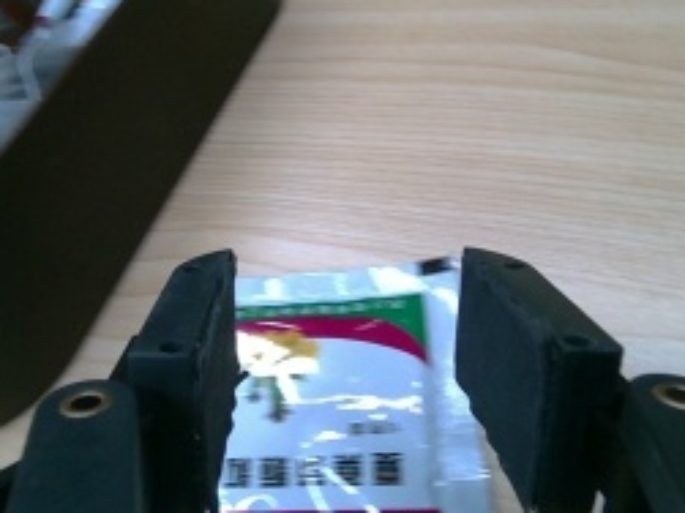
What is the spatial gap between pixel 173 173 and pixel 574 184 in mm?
136

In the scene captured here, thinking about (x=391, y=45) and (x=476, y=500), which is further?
(x=391, y=45)

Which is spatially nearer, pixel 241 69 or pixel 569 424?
pixel 569 424

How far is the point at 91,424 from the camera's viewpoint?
2.44 inches

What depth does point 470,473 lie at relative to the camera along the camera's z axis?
14.0 cm

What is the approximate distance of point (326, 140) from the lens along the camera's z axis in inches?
8.45

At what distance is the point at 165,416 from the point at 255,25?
213 millimetres

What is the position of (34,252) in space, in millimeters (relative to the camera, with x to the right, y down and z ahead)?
(-89, -1, 164)

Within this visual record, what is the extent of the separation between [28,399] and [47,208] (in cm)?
6.0

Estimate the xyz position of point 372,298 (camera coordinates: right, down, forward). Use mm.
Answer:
(8, 12, 173)

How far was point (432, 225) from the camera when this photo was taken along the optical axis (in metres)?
0.183

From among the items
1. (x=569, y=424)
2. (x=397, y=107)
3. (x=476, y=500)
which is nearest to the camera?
(x=569, y=424)

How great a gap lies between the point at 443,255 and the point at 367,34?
11.4cm

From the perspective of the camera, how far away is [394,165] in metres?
0.200

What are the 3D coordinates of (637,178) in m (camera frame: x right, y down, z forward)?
(0.084, -0.022, 0.176)

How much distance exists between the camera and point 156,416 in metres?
0.071

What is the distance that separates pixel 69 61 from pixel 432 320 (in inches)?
4.99

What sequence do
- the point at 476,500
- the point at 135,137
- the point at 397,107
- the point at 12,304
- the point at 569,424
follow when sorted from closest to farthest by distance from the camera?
the point at 569,424, the point at 476,500, the point at 12,304, the point at 135,137, the point at 397,107

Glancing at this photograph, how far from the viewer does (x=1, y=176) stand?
0.150 m

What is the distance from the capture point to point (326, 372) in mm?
163

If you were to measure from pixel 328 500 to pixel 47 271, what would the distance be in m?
0.103

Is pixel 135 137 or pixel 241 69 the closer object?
pixel 135 137

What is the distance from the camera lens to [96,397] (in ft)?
0.219
